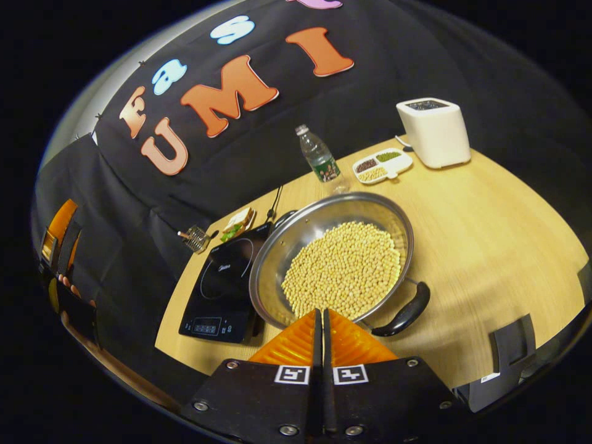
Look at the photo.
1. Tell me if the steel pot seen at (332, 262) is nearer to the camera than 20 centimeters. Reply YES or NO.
NO
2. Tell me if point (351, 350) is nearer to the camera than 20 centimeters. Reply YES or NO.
YES
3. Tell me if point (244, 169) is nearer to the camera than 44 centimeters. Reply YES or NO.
NO
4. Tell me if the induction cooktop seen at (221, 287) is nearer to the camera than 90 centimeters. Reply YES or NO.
YES
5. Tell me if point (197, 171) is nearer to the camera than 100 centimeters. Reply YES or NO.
YES
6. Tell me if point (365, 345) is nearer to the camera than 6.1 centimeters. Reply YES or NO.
NO
